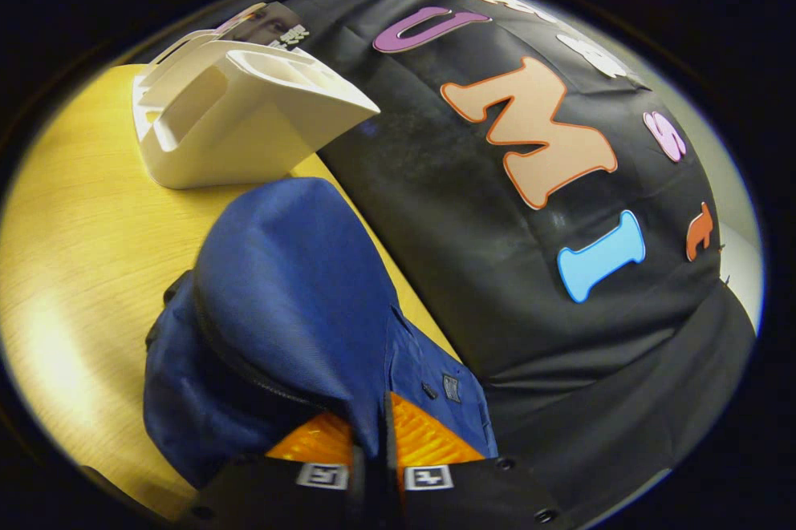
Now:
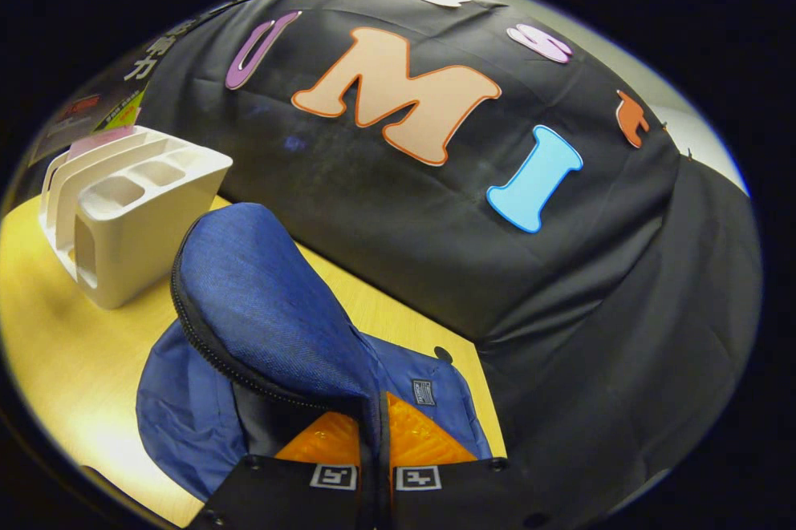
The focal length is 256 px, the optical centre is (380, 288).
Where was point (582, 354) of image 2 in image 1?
[558, 423]
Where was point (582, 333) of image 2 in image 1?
[567, 406]
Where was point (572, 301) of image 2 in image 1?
[573, 374]
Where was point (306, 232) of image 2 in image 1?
[382, 213]
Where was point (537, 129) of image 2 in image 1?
[624, 213]
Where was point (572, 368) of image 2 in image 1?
[543, 433]
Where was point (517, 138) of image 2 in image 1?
[606, 214]
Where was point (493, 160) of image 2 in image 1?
[578, 225]
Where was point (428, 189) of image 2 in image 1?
[514, 226]
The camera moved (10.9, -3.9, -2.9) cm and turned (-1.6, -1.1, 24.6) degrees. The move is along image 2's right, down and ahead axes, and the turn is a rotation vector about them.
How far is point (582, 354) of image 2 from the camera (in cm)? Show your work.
In image 1: (558, 423)
Lens distortion: too large to triangulate
Depth by eye ≈ 60.0 cm
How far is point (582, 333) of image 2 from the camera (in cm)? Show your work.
In image 1: (567, 406)
Lens distortion: too large to triangulate
Depth by eye ≈ 62.2 cm
